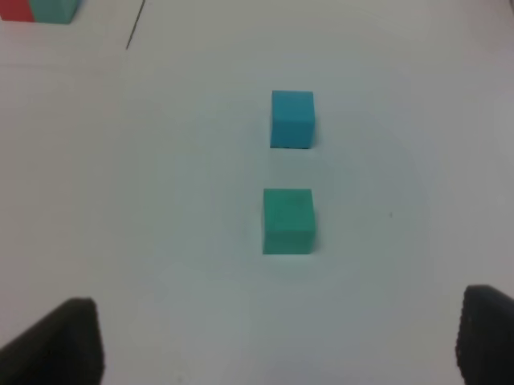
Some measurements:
* **depth of the small matte sky-blue cube @ [293, 120]:** 43 cm
* **TCP approach offset of the teal-green cube @ [290, 222]:** 23 cm
* **lateral correction for the small matte sky-blue cube @ [293, 120]:** Right
* **lateral move to align with the teal-green cube @ [290, 222]:** Right: 3 cm
